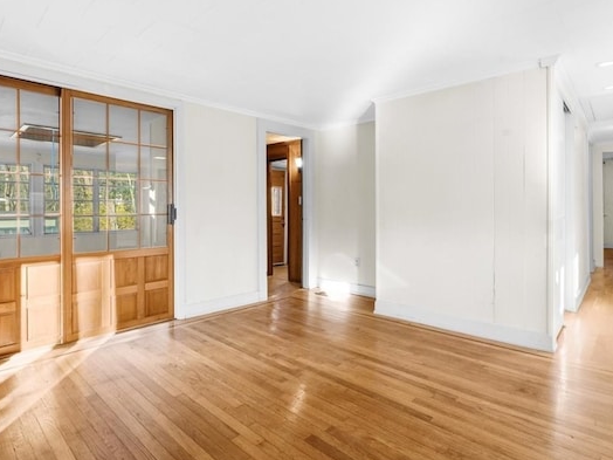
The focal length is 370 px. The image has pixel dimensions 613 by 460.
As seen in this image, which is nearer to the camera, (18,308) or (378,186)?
(18,308)

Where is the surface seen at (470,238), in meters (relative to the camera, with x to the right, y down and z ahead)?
(1.64, 0.07, 3.87)

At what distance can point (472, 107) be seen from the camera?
149 inches

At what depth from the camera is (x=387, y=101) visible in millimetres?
4351

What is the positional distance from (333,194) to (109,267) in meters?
3.25

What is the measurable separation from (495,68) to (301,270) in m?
3.96

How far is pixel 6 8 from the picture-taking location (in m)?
2.23

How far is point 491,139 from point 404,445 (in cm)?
285

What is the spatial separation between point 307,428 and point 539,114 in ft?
10.6

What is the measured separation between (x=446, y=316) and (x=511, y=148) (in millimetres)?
1791

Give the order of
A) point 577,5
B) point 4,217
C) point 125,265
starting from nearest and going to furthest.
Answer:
point 577,5 → point 4,217 → point 125,265

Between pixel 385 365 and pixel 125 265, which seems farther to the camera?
pixel 125 265

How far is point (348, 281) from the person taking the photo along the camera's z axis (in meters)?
5.63

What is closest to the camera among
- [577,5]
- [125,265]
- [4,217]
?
[577,5]

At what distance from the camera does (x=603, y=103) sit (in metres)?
4.99

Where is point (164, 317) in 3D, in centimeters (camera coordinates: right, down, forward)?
(-160, 98, 417)

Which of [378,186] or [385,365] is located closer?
[385,365]

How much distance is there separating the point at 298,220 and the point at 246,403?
3.93 m

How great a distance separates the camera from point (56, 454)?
6.36 feet

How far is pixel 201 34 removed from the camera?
2.67 m

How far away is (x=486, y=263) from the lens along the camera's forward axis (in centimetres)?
380

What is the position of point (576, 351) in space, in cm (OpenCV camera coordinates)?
(237, 106, 351)

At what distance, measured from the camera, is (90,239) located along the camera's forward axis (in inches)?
142
